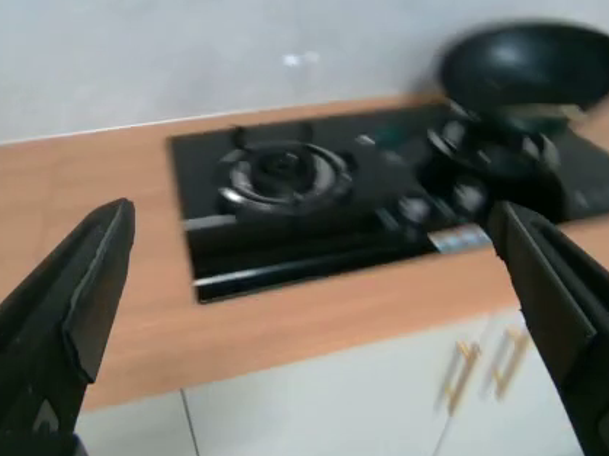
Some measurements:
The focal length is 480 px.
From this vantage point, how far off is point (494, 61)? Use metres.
About 0.820 metres.
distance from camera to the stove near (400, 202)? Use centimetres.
68.2 centimetres or so.
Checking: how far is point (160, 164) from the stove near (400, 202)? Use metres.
It comes to 0.361 metres.
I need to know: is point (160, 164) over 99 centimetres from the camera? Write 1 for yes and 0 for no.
0
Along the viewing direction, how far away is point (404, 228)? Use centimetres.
Looks like 64.8 centimetres.
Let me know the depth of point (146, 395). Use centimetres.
Point (146, 395) sits about 46.6 centimetres away.
